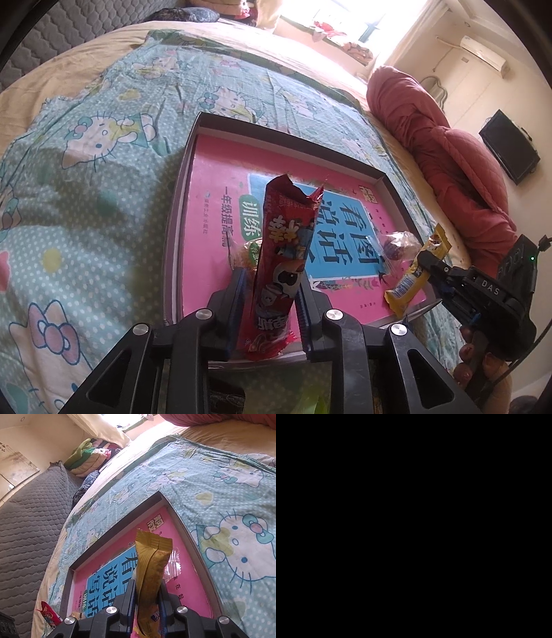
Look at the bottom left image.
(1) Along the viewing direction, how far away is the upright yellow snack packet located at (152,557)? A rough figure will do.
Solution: The camera is 92 mm from the upright yellow snack packet located at (152,557).
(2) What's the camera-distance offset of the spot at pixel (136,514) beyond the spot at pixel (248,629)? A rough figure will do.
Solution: Roughly 208 mm.
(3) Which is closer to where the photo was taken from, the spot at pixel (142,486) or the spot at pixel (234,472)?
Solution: That would be the spot at pixel (234,472).
